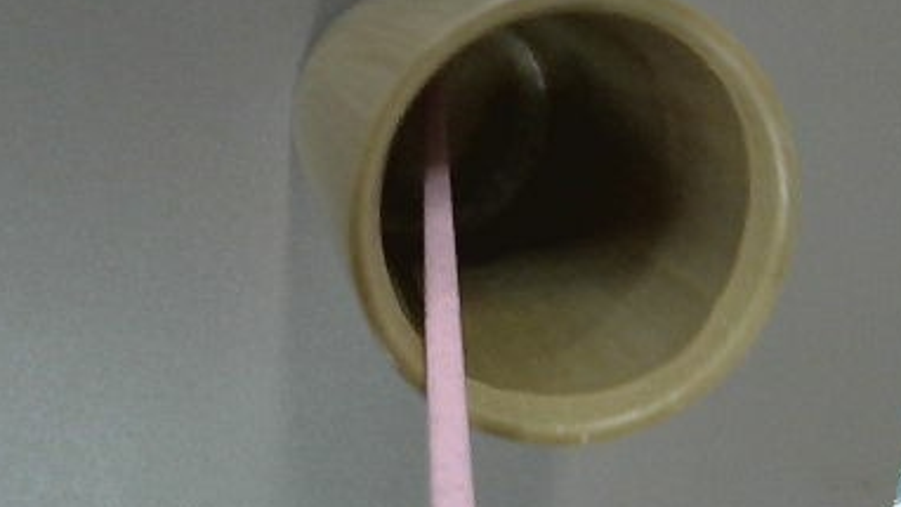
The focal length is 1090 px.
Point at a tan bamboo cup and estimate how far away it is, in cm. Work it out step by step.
Position in the image: (722, 324)
Opposite edges: (355, 274), (774, 101)
Apparent size = sqrt((774 - 355)^2 + (274 - 101)^2) = 453 px
True size: about 8.8 cm
Distance from the camera = focal length * true size / apparent size = 1090 * 8.8 / 453 = 21.2 cm
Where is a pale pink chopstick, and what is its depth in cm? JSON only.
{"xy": [451, 439], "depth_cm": 16.8}
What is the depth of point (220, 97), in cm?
30.5
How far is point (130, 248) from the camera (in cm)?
30.6
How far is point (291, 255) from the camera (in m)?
0.31
